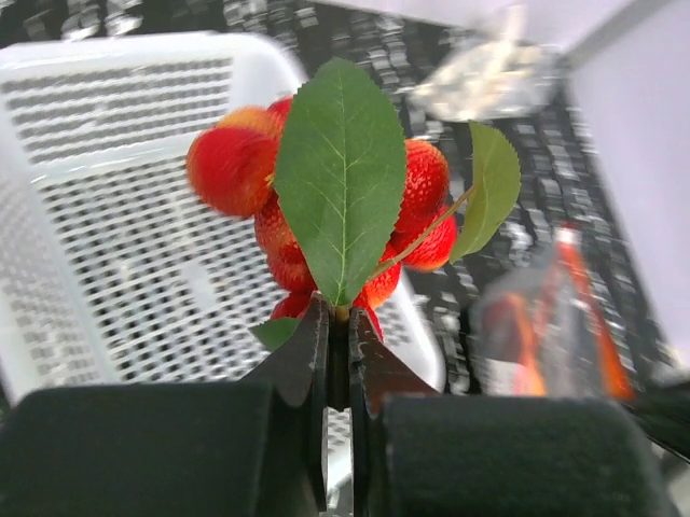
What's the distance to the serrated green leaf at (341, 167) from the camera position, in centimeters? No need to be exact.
12
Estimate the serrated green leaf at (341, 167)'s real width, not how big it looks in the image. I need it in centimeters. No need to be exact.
4
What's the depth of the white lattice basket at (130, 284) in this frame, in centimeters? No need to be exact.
35
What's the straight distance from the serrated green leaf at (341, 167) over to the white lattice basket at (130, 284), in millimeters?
298
